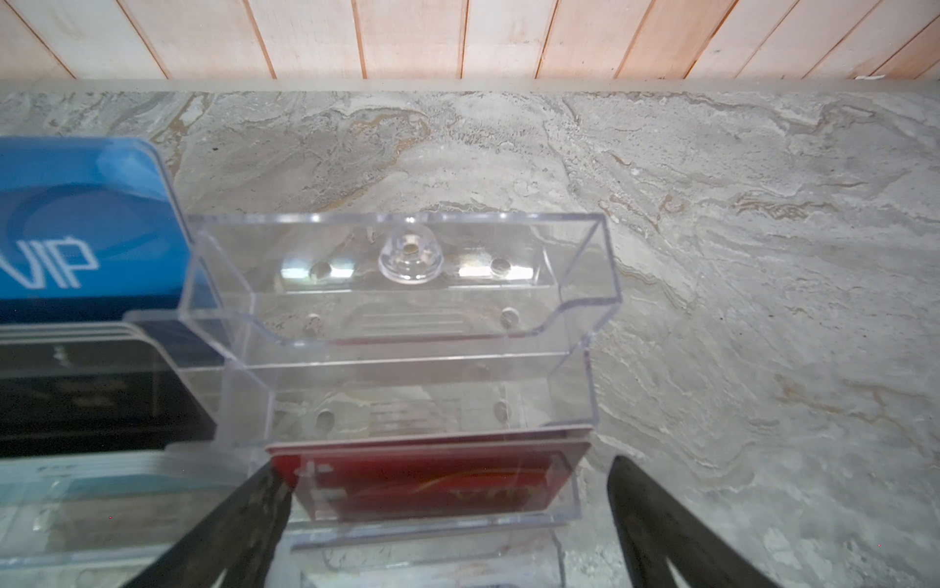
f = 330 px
Question: How far do I shift left or right to line up with the blue credit card seen at (93, 233)? A rough figure will do.
Answer: Left: 8 cm

Question: Along the gripper frame's vertical axis, how far is the blue credit card seen at (93, 233) from where the gripper points? A rough figure will do.
Answer: Up: 7 cm

